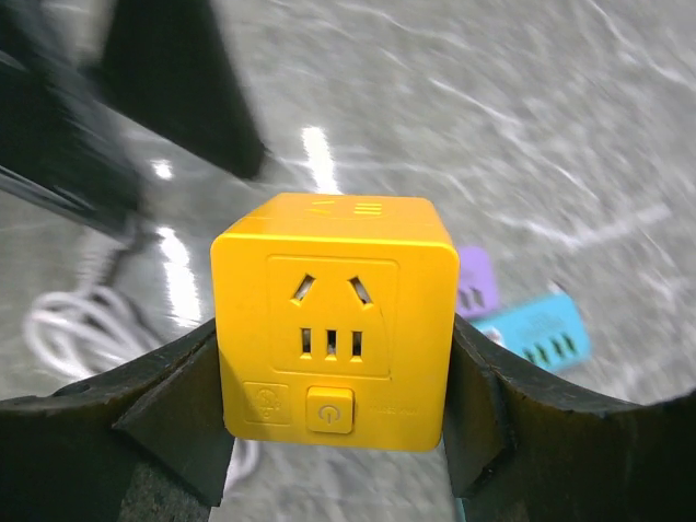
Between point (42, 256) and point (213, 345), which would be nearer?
point (213, 345)

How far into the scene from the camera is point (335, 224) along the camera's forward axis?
111mm

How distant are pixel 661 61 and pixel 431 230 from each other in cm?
41.6

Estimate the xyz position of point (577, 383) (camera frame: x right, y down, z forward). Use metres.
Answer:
(0.176, 0.094, 0.326)

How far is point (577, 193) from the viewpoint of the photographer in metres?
0.351

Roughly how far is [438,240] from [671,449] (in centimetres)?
6.6

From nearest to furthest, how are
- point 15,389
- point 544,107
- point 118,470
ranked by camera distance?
point 118,470
point 15,389
point 544,107

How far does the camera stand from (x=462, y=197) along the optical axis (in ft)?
1.122

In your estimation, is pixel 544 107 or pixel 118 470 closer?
pixel 118 470

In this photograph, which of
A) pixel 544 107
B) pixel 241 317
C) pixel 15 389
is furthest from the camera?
pixel 544 107

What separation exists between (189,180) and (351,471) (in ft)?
0.797

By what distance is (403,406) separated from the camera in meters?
0.109

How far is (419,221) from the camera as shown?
11.6 centimetres

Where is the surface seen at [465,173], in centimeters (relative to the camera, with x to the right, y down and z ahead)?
(9.5, -7.1, 34.5)

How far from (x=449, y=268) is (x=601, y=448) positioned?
5.4 cm

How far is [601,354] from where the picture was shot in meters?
0.331

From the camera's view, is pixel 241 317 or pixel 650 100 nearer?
pixel 241 317

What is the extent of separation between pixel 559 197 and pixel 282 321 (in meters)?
0.317

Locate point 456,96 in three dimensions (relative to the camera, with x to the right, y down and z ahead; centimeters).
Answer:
(9.1, -13.7, 35.6)

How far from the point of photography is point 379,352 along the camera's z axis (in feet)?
0.345

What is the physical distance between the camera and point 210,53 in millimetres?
149

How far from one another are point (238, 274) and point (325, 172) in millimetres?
245

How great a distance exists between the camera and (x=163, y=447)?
0.084 meters
